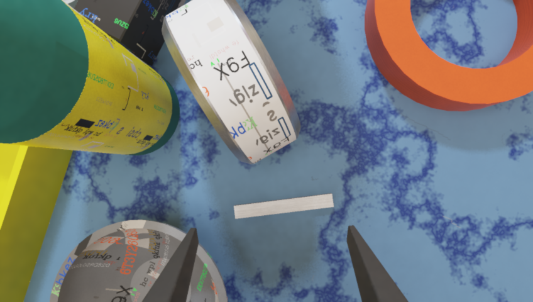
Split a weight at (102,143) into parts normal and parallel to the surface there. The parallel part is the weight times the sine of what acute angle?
90 degrees

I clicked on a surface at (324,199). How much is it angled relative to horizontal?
0 degrees

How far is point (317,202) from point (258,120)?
0.09 m

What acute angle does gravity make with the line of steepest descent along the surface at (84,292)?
36 degrees

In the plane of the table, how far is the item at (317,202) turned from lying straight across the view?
7 degrees

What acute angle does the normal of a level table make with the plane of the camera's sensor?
86 degrees

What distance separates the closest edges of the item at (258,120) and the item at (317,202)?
0.03 m

